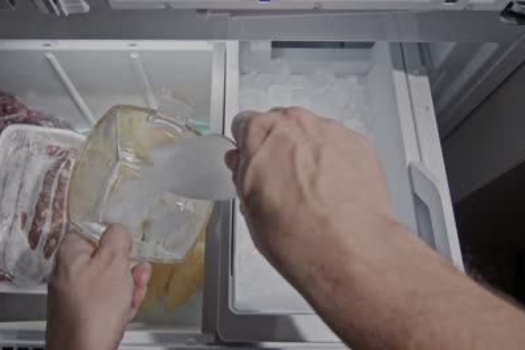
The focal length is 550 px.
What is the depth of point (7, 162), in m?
0.66
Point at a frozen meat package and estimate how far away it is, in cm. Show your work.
Position in the image: (24, 210)
Edge pixels: (3, 292), (45, 127)
Span in pixels = sqrt((45 - 3)^2 + (292 - 127)^2) = 170 px
True span: about 19.6 cm
Distance from the camera = focal length * true span / span in pixels = 550 * 19.6 / 170 = 63.4 cm
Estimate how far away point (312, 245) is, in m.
0.40
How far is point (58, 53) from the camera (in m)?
0.64
